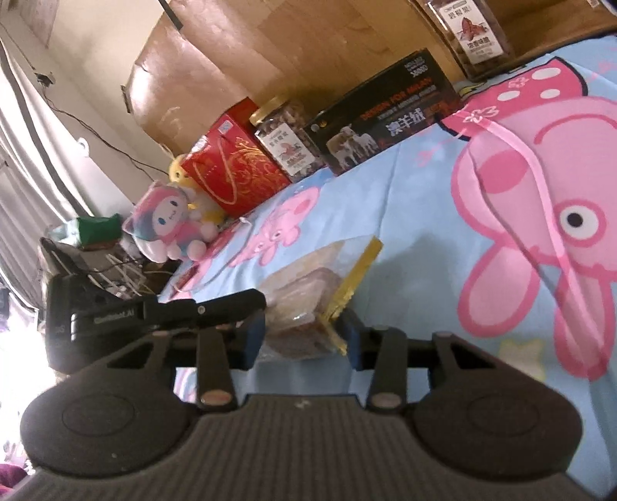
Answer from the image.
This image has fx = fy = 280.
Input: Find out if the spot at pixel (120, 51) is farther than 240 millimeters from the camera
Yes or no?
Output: Yes.
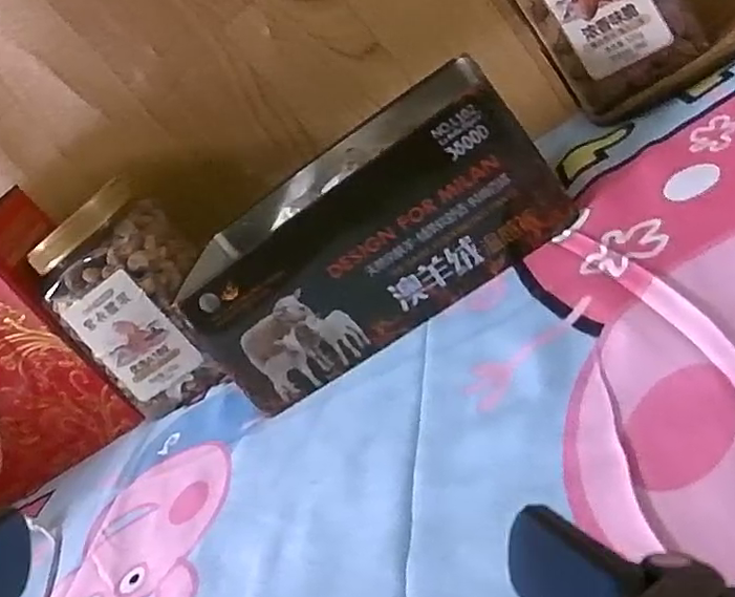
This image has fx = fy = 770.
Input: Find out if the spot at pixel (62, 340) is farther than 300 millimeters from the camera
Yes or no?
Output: Yes.
